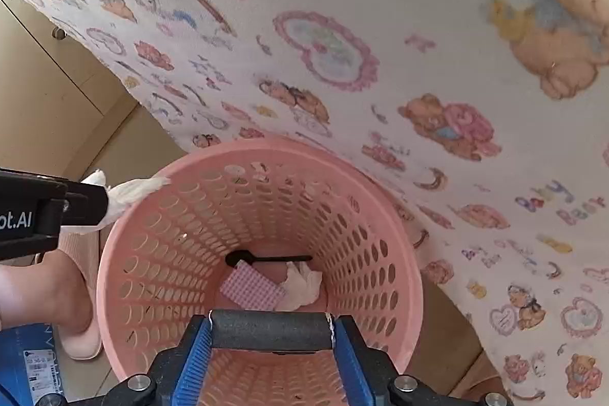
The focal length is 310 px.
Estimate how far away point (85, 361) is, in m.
0.419
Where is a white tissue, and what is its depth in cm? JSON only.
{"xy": [303, 285], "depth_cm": 40.9}
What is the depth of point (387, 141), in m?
0.119
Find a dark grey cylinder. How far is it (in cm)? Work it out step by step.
Pixel: (271, 331)
Edge pixels: (270, 352), (271, 311)
Size in the image = √((271 - 270)² + (352 - 311)²) = 41 px
Real size ≈ 1.7 cm
Distance = focal length × real size / size in the image = 310 × 1.7 / 41 = 12.9 cm
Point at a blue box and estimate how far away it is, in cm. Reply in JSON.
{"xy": [22, 378], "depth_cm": 32.1}
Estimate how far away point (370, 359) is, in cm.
8.8
